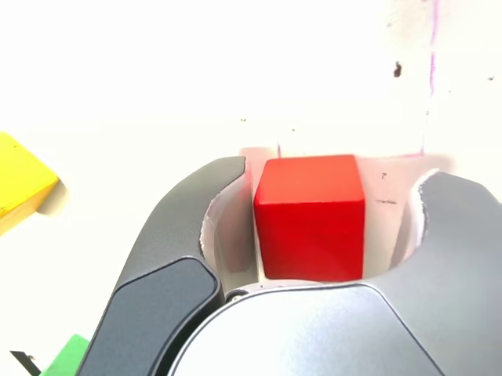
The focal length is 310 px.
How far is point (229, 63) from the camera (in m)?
0.13
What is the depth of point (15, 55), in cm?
14.9
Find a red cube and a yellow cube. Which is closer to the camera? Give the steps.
Red cube: pixel (309, 199), depth ~ 10.8 cm
Yellow cube: pixel (27, 180), depth ~ 16.6 cm
Depths: 10.8 < 16.6
Closer to the camera: red cube
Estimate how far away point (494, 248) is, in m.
0.07
